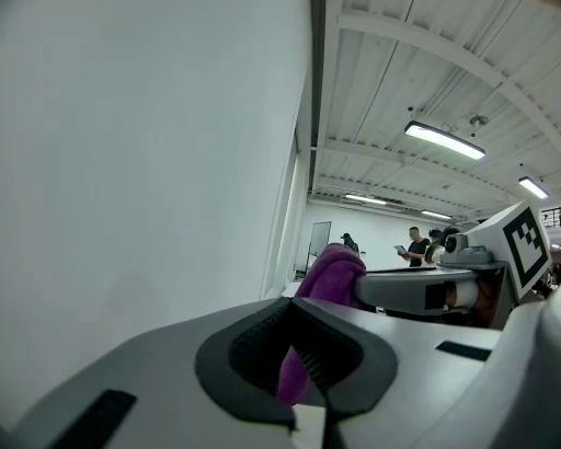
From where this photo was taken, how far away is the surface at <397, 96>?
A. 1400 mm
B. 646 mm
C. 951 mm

A

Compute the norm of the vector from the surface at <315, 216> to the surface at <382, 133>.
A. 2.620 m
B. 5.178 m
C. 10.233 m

A

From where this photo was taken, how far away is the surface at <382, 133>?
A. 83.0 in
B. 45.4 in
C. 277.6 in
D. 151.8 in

A

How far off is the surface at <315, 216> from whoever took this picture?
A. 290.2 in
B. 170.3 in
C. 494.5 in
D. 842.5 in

B

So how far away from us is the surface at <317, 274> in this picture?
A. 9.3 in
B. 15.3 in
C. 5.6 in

C

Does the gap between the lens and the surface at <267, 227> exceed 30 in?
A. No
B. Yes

A

